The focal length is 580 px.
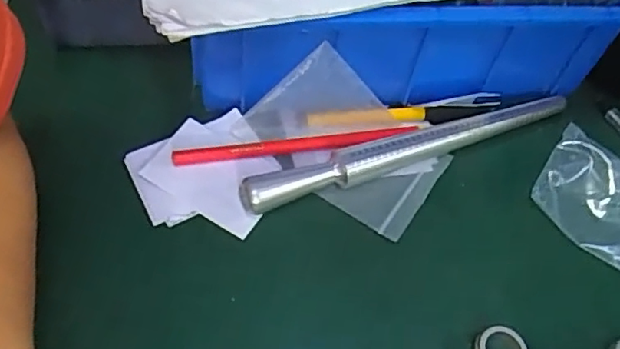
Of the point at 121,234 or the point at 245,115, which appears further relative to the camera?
the point at 245,115

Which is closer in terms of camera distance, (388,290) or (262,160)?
(388,290)

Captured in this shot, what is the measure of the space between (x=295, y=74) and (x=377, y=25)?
2.20 inches

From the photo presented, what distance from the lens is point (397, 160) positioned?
0.358 m

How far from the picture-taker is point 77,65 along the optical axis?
0.400 m

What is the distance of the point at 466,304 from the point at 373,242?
2.43 inches

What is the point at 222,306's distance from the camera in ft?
0.993

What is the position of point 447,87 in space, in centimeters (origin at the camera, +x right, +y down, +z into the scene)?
(9.4, -5.9, 39.3)

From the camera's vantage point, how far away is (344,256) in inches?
12.91

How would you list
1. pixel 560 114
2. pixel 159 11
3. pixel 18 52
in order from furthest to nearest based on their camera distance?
pixel 560 114 → pixel 159 11 → pixel 18 52

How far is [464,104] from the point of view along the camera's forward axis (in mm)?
382

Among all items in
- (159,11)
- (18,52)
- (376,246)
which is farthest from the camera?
(376,246)

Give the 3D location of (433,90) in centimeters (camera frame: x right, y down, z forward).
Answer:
(8.4, -5.7, 39.5)

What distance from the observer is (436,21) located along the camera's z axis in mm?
330

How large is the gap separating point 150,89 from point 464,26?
0.697 ft

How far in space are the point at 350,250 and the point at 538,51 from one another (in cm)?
17.6

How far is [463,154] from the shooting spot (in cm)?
37.8

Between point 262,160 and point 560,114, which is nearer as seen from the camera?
point 262,160

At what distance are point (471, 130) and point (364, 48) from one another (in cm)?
8.9

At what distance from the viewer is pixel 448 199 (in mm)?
361

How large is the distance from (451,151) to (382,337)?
0.136 metres

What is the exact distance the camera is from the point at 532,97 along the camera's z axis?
0.399m

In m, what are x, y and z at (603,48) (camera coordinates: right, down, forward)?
(0.192, -0.082, 0.377)
